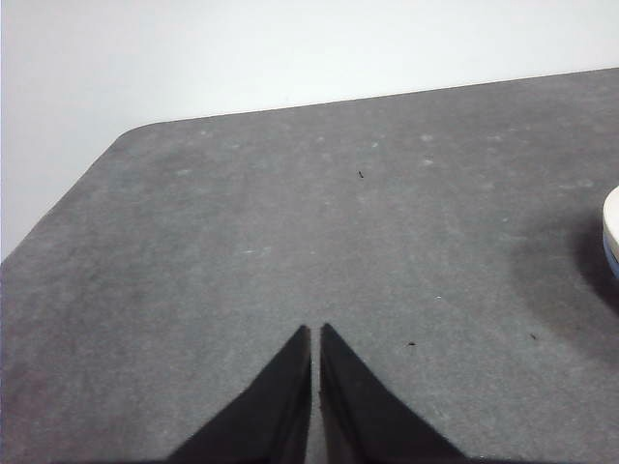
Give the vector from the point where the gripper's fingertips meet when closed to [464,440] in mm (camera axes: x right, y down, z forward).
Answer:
(72, 73, 94)

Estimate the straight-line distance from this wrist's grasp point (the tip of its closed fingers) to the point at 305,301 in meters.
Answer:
0.194

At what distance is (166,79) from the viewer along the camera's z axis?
67.0cm

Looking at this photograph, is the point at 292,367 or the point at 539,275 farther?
the point at 539,275

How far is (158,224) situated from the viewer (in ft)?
1.419

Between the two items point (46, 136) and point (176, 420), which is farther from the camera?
point (46, 136)

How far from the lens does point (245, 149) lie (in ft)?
1.921

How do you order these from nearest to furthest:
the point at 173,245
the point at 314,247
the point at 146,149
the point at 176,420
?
the point at 176,420 → the point at 314,247 → the point at 173,245 → the point at 146,149

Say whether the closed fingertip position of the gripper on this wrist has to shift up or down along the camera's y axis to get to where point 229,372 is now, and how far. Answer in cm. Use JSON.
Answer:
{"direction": "down", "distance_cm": 5.6}

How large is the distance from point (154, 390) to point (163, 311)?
70 millimetres

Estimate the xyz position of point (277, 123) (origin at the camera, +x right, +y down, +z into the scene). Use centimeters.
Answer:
(-6.0, -16.6, 66.4)

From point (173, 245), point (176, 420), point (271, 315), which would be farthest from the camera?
point (173, 245)

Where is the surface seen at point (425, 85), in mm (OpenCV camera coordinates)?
(170, -231, 691)

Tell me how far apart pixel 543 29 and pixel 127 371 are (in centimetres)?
70.9

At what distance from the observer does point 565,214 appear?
0.374 metres

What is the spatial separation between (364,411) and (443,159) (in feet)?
1.456

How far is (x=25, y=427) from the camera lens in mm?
250

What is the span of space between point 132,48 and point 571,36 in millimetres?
653

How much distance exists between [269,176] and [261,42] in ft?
0.864

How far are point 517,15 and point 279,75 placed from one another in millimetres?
361

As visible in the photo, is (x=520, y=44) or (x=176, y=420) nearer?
(x=176, y=420)

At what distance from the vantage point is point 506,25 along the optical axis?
65.0cm

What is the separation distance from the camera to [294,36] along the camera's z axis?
25.49 inches

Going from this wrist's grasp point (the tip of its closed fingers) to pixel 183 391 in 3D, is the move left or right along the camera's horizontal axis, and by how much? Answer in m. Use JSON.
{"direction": "left", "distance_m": 0.080}

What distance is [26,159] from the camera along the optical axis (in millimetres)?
720

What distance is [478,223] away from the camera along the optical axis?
1.229 feet

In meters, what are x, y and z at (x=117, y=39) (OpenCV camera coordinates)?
(-0.288, -0.280, 0.639)
